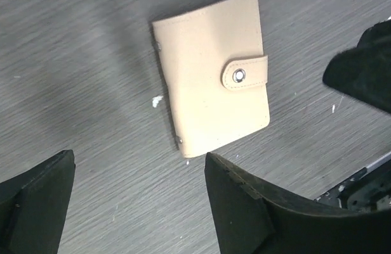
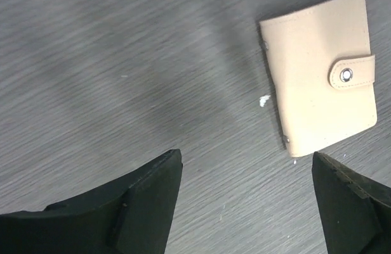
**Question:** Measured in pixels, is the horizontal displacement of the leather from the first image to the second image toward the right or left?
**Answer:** right

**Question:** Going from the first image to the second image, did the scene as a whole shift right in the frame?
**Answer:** yes

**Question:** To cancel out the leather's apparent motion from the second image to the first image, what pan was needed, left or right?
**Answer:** left

